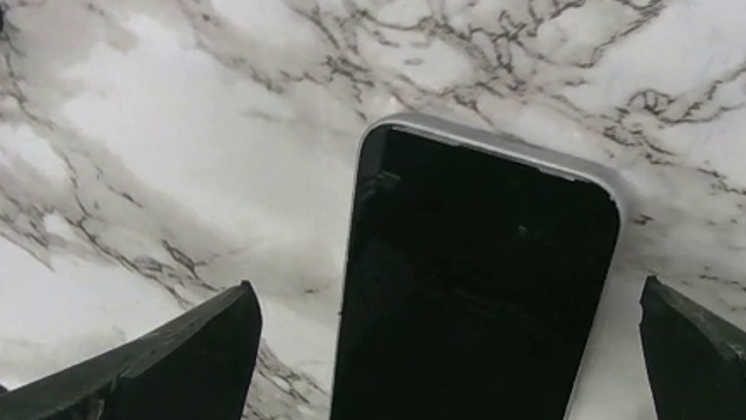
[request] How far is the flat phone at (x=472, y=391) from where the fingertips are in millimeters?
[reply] 50mm.
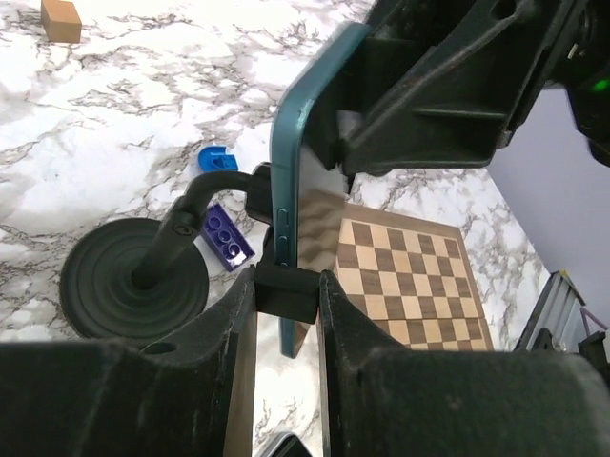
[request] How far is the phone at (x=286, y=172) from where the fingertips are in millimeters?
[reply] 49mm.
